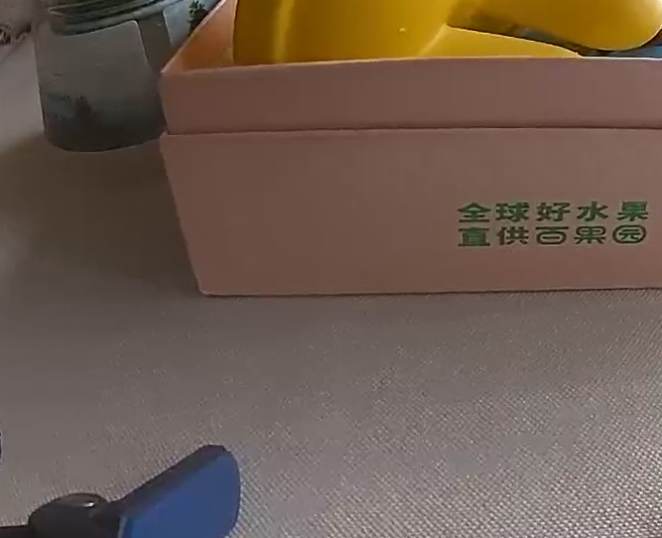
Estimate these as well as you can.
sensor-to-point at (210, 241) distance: 20 cm
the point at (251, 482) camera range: 16 cm
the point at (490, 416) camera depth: 16 cm
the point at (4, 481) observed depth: 17 cm
